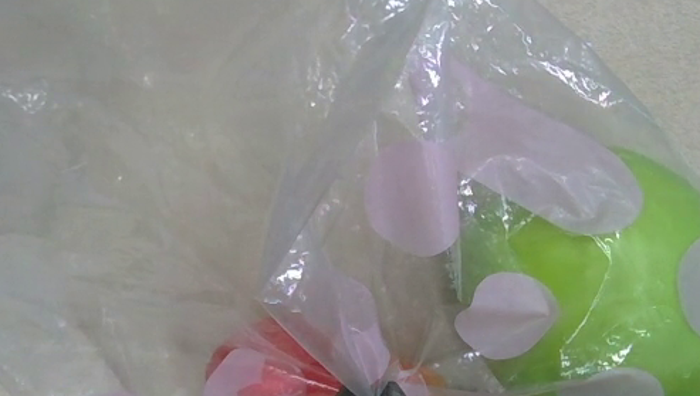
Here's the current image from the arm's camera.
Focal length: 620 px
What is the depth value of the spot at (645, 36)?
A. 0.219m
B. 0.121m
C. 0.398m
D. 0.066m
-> A
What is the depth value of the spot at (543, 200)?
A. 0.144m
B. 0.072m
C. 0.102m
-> A
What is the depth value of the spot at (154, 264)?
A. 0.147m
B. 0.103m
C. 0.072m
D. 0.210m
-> D
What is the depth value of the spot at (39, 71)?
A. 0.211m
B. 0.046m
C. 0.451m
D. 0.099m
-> A
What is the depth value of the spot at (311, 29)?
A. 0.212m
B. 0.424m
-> A
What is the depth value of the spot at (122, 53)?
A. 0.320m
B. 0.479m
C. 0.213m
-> C
